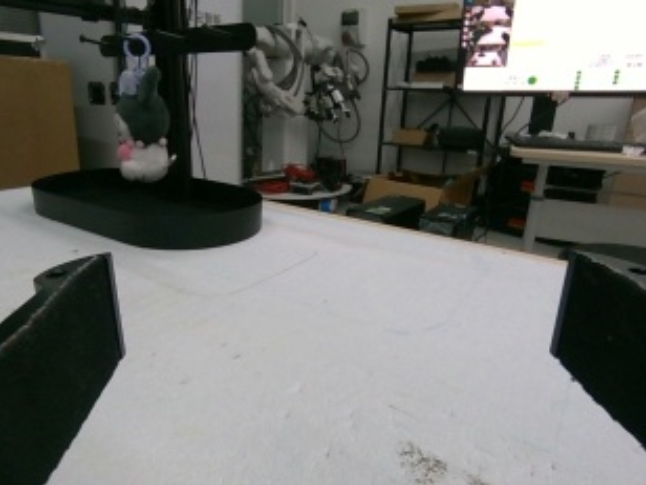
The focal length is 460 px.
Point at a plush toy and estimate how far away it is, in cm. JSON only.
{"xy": [141, 112], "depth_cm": 49.9}
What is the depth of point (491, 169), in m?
2.66
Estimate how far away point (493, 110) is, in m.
2.86
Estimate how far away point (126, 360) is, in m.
0.24
